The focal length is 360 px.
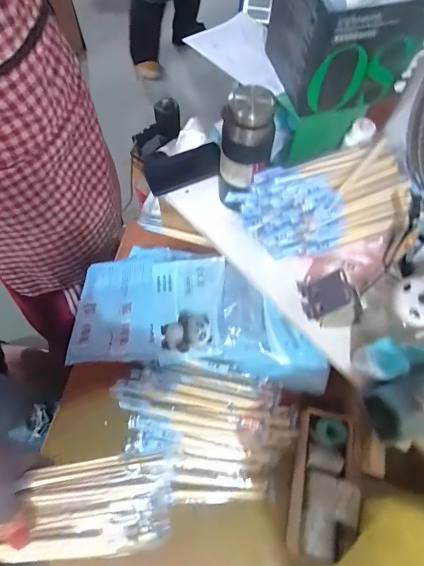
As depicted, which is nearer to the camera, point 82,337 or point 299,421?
point 299,421

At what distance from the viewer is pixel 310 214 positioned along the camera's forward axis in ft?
1.860

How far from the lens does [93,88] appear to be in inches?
69.85

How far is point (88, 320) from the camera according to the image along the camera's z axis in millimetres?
710

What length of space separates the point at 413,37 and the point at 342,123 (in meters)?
0.171

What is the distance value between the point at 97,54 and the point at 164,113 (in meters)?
0.894

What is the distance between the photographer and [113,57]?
1728 millimetres

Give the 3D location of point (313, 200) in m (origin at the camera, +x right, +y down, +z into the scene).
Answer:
(0.158, -0.128, 0.568)

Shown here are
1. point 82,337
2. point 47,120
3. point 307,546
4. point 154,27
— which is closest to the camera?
point 307,546

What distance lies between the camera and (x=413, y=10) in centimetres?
45.8

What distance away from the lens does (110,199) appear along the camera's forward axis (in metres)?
0.850

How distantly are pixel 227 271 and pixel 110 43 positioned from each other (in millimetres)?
1624

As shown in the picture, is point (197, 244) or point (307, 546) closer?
point (307, 546)

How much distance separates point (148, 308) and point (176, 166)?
0.918ft

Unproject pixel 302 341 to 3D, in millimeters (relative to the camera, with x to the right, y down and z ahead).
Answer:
(150, 98, 606)

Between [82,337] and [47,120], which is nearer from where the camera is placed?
[47,120]

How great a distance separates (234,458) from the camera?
608 millimetres

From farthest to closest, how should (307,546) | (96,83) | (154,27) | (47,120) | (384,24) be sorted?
(96,83) → (154,27) → (47,120) → (307,546) → (384,24)

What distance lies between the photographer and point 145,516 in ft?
1.194

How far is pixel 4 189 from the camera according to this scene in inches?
24.24

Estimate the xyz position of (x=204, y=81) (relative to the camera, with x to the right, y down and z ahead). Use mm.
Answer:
(-33, -936, 1694)

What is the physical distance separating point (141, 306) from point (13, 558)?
41.1cm

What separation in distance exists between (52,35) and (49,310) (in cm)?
67.6
